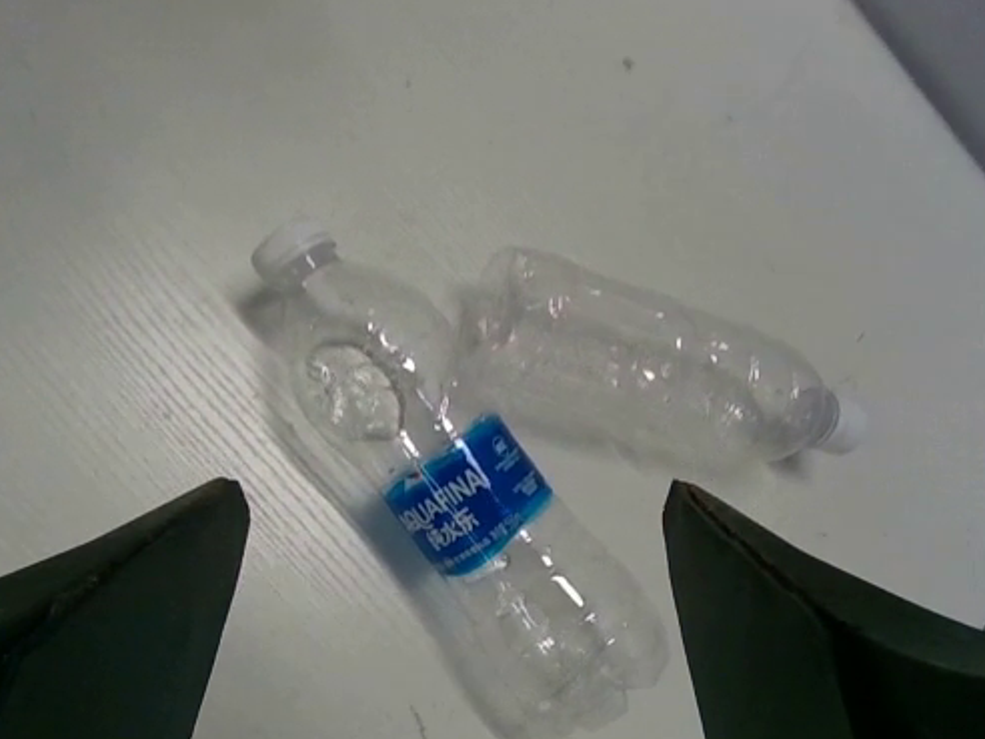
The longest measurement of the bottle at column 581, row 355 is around 20.8 cm.
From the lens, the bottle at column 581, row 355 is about 39.1 cm away.
